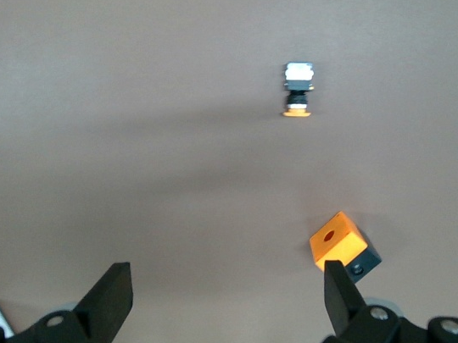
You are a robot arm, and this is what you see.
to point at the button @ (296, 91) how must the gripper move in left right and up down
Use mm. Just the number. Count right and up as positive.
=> +82, +104
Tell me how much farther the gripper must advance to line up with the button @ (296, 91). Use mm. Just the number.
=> 330
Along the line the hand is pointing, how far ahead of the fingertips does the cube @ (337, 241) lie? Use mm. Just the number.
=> 293
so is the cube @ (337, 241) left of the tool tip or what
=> No.
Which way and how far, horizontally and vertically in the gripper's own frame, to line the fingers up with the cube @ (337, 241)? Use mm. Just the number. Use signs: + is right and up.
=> +140, -110
